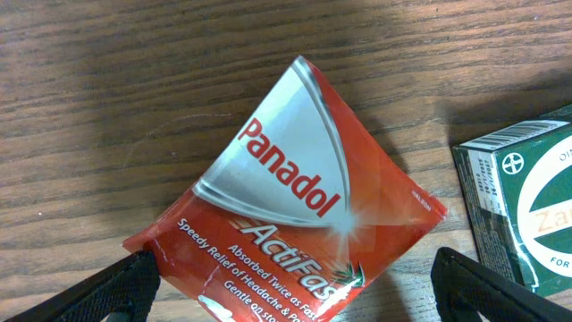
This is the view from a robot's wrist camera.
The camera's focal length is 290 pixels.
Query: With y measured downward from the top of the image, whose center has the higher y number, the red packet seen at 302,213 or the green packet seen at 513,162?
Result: the red packet
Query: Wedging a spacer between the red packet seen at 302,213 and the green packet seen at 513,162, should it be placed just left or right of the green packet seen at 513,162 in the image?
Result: left
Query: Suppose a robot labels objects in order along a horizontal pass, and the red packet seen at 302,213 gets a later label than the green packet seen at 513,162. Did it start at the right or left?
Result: right
